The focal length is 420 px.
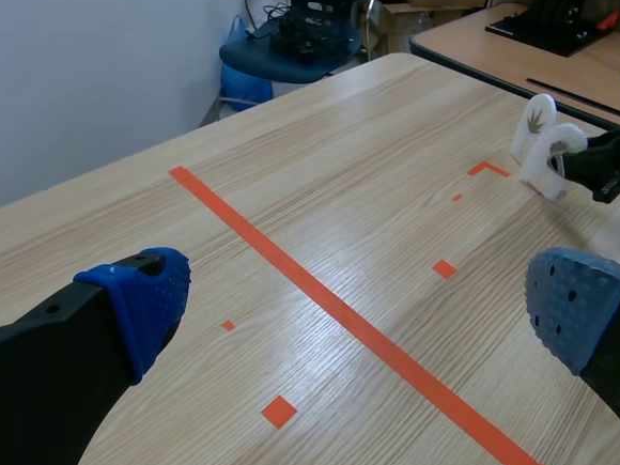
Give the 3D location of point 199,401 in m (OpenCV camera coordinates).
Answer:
(-0.084, 0.129, 0.317)

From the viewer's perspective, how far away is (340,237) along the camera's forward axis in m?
0.447

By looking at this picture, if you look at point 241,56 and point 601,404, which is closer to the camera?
point 601,404

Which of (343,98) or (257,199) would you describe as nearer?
(257,199)

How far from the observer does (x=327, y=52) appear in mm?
1581

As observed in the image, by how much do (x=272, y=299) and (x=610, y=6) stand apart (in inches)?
42.13

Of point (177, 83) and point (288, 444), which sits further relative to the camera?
point (177, 83)

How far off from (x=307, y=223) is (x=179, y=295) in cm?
35.4

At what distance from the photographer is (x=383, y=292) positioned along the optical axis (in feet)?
1.297

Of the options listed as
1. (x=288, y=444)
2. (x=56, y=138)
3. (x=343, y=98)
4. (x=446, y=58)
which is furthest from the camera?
(x=56, y=138)

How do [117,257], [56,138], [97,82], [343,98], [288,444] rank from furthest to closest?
[97,82] > [56,138] > [343,98] > [117,257] > [288,444]

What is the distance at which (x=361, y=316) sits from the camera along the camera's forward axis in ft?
1.228

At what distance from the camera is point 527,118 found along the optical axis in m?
0.529

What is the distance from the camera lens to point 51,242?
435mm

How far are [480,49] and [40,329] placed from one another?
3.071 feet

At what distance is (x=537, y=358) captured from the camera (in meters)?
0.345

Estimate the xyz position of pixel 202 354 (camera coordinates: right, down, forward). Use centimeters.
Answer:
(-8.8, 10.1, 34.6)

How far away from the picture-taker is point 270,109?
0.643m

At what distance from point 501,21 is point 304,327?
0.900 metres

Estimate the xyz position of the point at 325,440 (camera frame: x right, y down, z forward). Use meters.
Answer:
(0.011, 0.151, 0.296)

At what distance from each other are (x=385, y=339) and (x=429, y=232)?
0.150m

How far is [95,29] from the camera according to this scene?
3.569 ft

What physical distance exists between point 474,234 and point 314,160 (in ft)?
0.717
